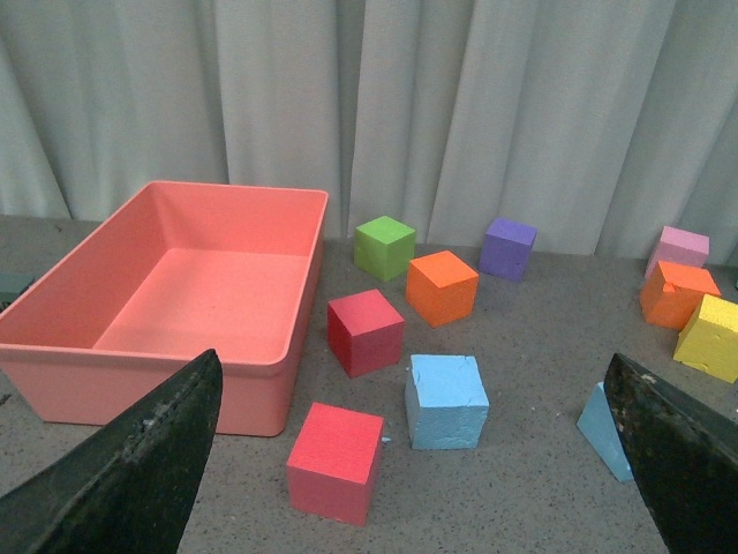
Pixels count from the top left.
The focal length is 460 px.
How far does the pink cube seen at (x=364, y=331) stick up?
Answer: around 0.062 m
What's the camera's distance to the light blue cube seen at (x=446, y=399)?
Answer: around 0.385 m
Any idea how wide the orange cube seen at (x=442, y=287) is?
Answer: around 0.097 m
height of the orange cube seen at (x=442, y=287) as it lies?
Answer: around 0.061 m
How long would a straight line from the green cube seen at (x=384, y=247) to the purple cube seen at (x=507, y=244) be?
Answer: around 0.172 m
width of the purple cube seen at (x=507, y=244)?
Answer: around 0.062 m
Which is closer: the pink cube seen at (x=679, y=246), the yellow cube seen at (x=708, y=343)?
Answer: the yellow cube
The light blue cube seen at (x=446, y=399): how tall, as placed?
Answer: around 0.063 m
